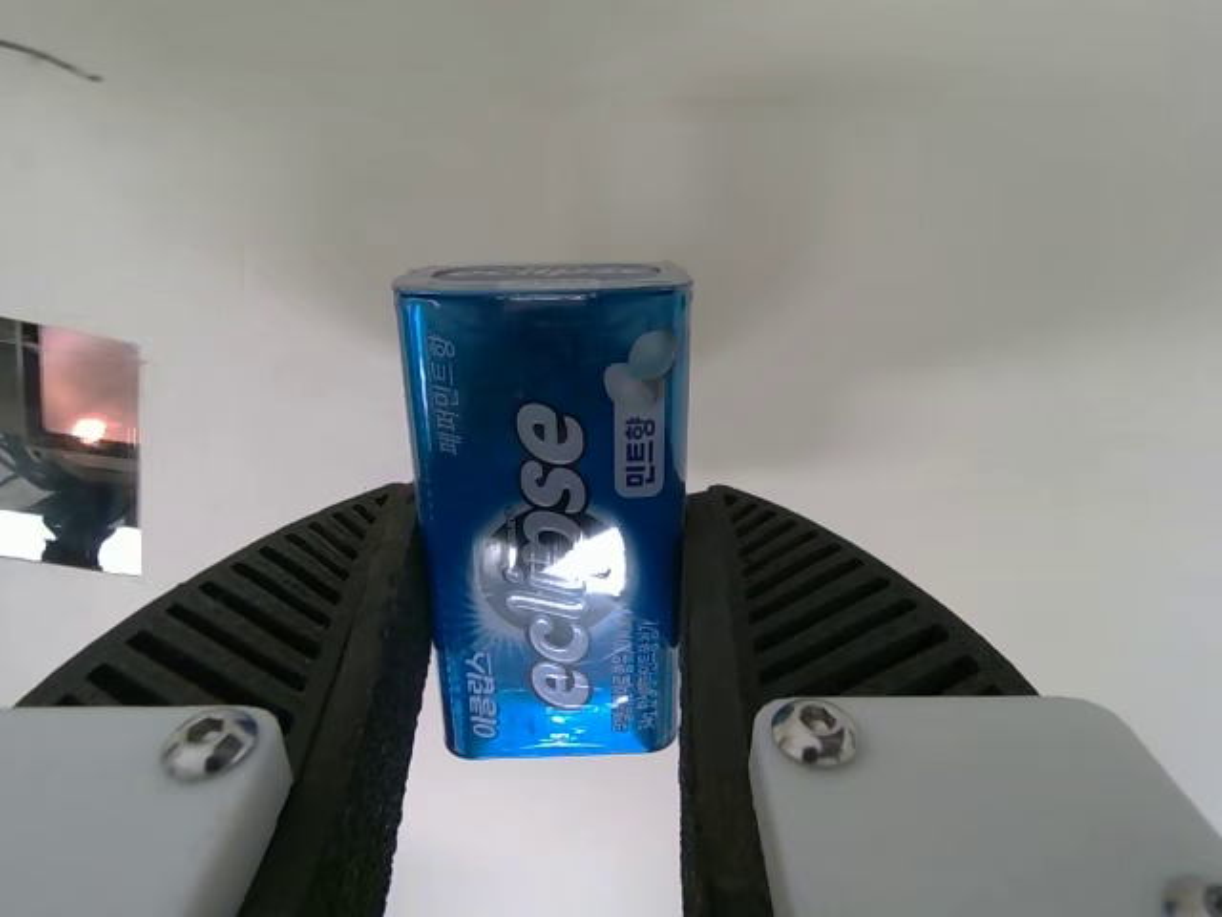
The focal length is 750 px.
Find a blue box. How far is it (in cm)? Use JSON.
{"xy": [545, 371], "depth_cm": 9.6}
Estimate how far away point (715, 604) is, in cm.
8.9
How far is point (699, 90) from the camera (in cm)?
16.1
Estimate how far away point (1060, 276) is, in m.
0.17
